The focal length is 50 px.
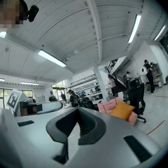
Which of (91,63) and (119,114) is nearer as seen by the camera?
(119,114)

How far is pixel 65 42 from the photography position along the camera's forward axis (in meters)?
1.28

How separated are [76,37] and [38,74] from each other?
9.159ft

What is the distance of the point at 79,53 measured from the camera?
1990mm

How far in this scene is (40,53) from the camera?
0.91m

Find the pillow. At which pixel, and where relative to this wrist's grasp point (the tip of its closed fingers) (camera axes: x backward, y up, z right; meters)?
(122, 110), offset (-0.725, -0.485, 0.810)

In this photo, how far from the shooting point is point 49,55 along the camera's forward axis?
1130 mm

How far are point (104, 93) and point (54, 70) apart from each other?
3.16 metres

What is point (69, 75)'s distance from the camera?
3.55m

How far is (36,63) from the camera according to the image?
1483mm

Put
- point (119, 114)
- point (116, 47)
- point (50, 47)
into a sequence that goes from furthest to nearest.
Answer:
point (116, 47)
point (50, 47)
point (119, 114)

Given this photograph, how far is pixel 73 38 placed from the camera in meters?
1.22

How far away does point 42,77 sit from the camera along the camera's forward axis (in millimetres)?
2767

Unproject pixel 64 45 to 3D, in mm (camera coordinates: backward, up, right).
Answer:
(-1347, 1330, -636)

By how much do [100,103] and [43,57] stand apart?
2552mm

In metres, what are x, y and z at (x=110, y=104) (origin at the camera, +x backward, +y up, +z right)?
(-1.141, -0.513, 0.687)

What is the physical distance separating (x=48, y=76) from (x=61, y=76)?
96.4 centimetres

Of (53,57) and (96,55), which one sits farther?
(96,55)
